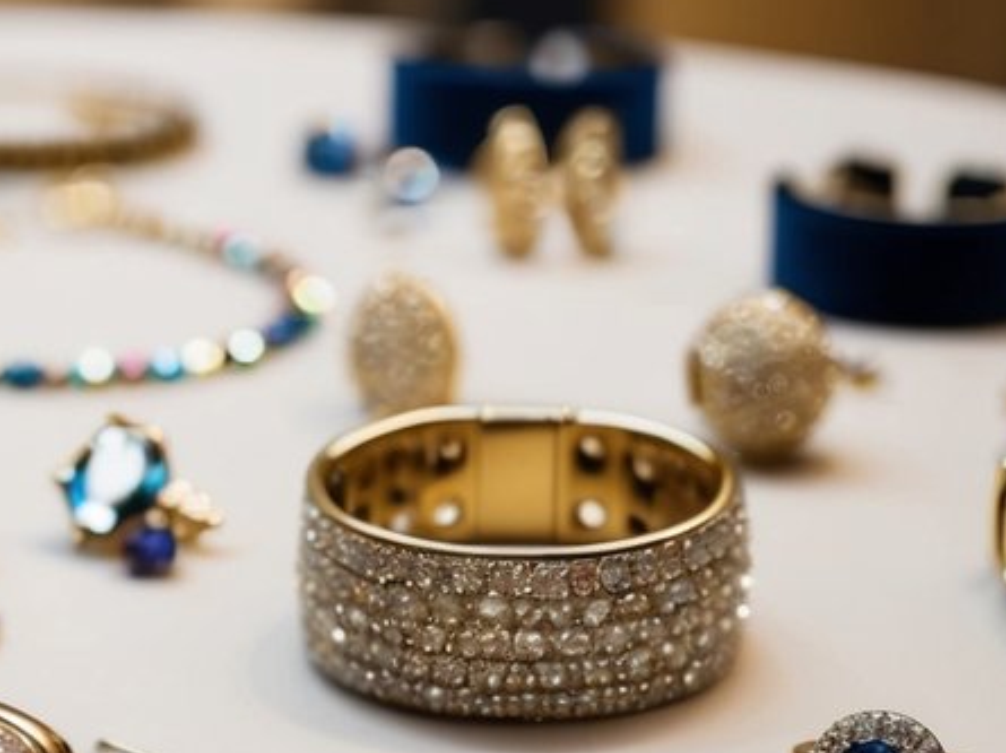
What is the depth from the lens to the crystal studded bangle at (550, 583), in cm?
57.7
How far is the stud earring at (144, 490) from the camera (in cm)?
64.8
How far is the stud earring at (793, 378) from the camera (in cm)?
66.6
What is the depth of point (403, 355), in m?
0.689
